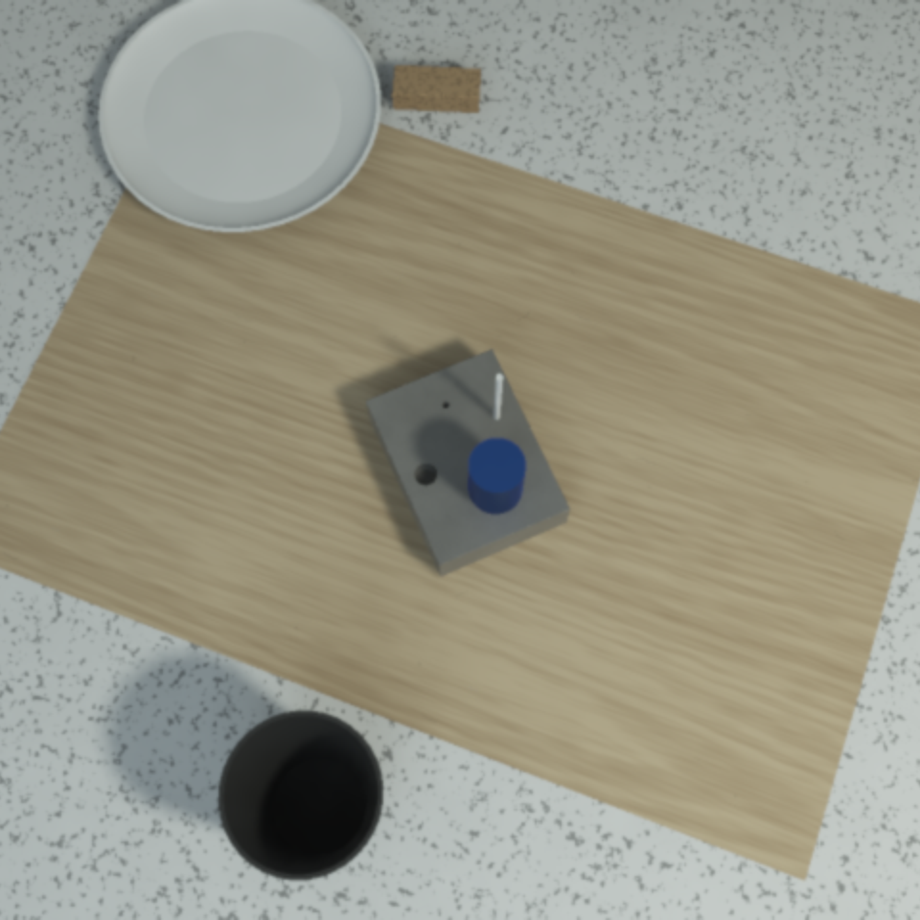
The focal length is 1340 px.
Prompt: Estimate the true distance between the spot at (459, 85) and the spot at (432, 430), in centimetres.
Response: 26.8 cm

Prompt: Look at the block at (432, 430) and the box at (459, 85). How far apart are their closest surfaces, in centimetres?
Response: 20.0 cm

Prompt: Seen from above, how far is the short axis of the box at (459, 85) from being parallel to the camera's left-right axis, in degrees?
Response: 87 deg

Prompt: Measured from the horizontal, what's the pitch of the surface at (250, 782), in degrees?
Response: 82 deg

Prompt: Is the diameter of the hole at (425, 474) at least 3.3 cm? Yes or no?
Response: no

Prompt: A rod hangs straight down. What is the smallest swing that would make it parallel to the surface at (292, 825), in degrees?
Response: 89 deg

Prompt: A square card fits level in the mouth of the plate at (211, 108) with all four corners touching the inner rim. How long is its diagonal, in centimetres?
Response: 19.7 cm

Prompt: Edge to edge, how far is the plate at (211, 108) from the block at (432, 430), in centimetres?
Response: 15.1 cm

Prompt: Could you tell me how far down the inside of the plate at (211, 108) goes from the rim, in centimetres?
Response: 1.2 cm

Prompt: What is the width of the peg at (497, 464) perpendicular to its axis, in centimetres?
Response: 3.5 cm

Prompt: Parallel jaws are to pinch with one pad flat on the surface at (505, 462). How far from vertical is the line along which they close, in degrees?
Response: 0 deg

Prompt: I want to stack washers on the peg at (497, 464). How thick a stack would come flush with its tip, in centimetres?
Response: 4.8 cm

